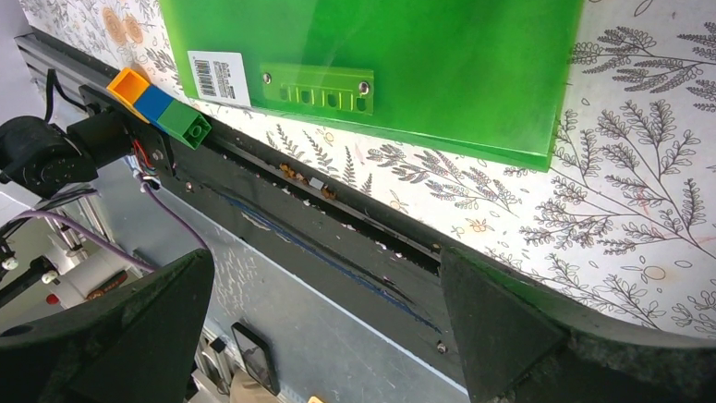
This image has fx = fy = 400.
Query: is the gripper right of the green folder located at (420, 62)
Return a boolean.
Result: false
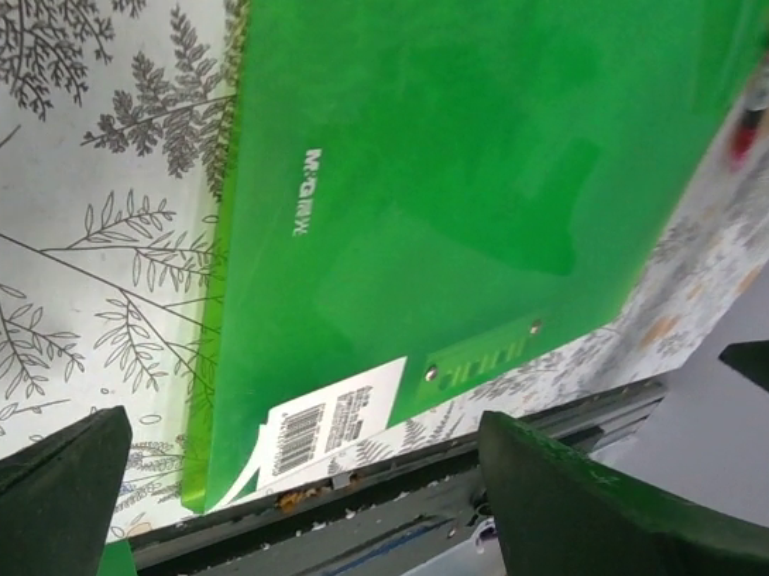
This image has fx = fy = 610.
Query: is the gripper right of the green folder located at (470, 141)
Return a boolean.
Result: false
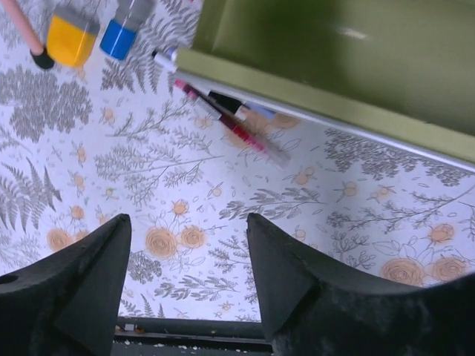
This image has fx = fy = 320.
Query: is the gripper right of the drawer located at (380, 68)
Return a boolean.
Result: false
